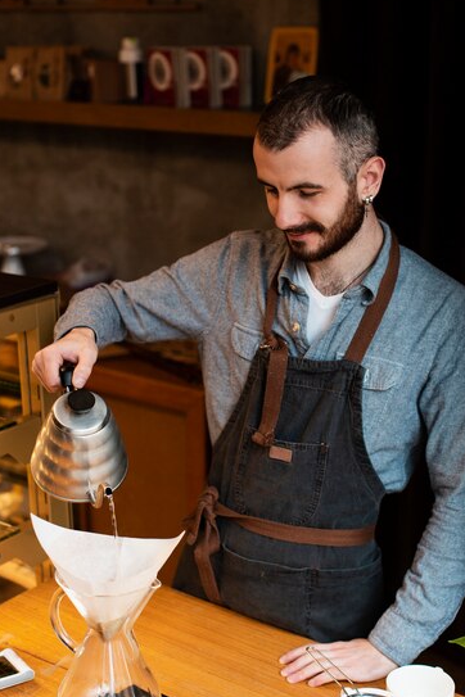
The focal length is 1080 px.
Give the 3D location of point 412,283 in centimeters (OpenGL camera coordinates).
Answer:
(32, 12, -193)

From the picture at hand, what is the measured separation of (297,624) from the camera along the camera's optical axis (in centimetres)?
199

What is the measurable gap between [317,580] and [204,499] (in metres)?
0.26

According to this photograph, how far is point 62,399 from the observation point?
1.51 metres

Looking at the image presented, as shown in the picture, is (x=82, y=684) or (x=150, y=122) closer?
(x=82, y=684)

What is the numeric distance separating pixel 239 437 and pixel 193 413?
3.99 ft

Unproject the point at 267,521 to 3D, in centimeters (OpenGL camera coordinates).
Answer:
(6, -32, -196)

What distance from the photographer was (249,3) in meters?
3.35

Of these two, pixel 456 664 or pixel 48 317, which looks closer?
pixel 48 317

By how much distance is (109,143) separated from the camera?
3.84 metres

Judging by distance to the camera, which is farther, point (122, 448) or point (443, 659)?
point (443, 659)

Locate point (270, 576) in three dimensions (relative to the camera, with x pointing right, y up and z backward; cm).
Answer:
(7, -42, -198)

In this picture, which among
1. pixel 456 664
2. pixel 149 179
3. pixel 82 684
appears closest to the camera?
pixel 82 684

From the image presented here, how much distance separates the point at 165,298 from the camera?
7.04 ft

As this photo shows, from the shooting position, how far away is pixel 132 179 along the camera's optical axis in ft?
12.5

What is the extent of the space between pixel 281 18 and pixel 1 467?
1767 mm

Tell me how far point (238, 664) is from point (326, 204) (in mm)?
770

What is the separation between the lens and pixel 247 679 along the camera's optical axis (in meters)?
1.63

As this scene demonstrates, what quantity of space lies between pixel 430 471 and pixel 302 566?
0.97ft

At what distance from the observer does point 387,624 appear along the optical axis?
1825 mm

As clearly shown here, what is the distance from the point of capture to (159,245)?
3786 mm

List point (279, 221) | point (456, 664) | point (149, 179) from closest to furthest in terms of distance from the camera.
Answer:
point (279, 221) < point (456, 664) < point (149, 179)

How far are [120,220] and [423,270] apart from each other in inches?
82.3
